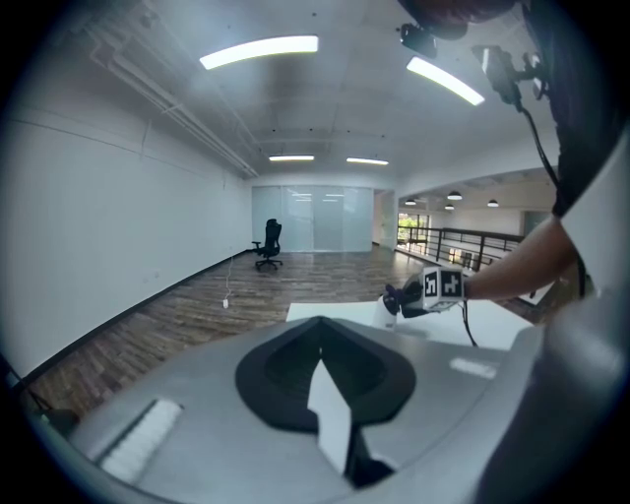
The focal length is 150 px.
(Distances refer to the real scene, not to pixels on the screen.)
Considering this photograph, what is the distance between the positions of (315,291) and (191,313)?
168.4cm

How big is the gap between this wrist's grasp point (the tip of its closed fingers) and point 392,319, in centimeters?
35.3

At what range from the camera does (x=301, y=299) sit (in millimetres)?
1939

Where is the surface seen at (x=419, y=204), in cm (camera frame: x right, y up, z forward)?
(337.5, 140.4, 415.1)

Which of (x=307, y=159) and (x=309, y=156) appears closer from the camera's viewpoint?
(x=309, y=156)

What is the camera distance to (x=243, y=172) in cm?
403.1

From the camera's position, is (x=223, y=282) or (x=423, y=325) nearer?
(x=423, y=325)

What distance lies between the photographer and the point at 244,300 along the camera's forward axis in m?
1.834

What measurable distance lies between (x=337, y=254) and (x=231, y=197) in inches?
131.94

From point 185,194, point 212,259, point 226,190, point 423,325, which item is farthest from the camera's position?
point 226,190

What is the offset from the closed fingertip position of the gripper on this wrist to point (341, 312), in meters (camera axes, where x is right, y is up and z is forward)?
(0.082, -0.178, 0.388)

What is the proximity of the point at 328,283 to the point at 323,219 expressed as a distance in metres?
2.607

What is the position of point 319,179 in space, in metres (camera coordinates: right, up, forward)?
(0.120, 2.125, 4.408)

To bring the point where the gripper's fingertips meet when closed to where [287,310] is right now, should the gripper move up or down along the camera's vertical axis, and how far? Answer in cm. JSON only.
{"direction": "down", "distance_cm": 70.3}

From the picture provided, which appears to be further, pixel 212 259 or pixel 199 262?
pixel 212 259

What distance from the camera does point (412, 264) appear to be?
11.080 feet

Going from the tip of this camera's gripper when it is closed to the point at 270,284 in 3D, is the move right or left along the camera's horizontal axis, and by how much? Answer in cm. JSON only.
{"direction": "left", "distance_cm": 75.5}

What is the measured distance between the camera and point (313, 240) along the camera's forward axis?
4.672 m

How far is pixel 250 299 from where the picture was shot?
187.5 cm

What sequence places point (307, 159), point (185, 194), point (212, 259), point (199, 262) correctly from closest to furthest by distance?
point (185, 194)
point (199, 262)
point (212, 259)
point (307, 159)

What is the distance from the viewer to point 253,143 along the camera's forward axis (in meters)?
3.364

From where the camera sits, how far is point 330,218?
459.4 cm

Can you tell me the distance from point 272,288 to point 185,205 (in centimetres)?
215.6

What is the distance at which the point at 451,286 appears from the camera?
22.5 centimetres

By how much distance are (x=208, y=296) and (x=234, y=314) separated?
2.186ft

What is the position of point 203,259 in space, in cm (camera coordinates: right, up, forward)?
(-229.5, -24.4, 262.1)

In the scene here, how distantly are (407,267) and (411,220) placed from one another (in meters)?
2.040
